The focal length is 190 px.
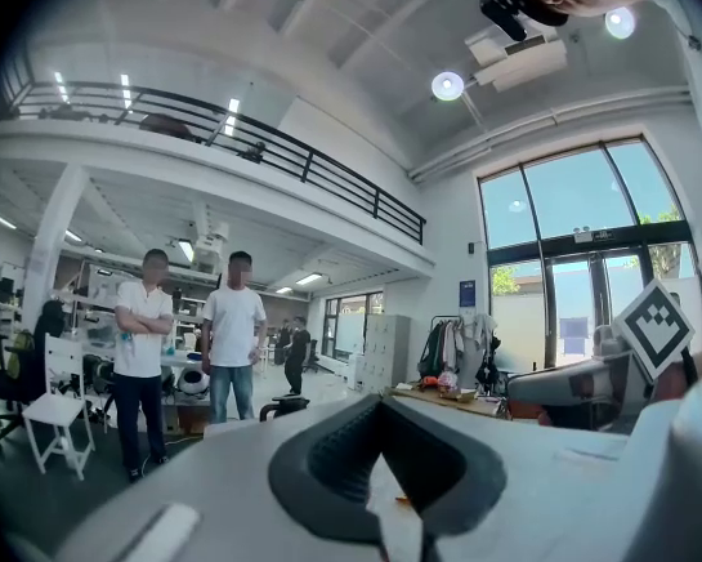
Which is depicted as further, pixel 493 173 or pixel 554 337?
pixel 493 173

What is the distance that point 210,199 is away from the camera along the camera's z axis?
1793 millimetres

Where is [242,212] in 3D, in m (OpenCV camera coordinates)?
(-1.213, -0.779, 2.047)

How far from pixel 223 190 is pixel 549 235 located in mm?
4387

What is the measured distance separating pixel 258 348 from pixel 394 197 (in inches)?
128.77

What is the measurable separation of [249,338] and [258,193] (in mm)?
1475

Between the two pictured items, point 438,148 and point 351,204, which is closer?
point 351,204

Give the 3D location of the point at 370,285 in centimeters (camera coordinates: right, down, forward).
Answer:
(49.1, 11.3, 496.5)

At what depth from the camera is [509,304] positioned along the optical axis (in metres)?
2.552

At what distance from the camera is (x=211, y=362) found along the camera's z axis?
1.375m

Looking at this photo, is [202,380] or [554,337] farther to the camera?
[554,337]

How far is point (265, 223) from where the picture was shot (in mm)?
2849

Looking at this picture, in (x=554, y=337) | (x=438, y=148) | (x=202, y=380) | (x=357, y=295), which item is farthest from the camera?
(x=357, y=295)

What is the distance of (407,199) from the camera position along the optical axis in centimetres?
393.2

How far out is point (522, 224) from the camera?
2.557 meters

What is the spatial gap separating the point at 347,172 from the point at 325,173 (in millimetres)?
362

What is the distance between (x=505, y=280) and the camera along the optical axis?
268.5 centimetres

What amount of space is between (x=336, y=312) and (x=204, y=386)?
15.058ft

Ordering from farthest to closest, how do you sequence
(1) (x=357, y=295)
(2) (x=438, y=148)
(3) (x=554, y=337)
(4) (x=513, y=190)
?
(1) (x=357, y=295) > (2) (x=438, y=148) > (4) (x=513, y=190) > (3) (x=554, y=337)

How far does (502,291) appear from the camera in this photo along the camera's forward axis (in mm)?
2680

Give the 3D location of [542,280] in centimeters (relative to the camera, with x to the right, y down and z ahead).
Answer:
(288.4, -8.4, 214.0)

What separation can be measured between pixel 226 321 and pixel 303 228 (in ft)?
4.539

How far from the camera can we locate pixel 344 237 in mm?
2539
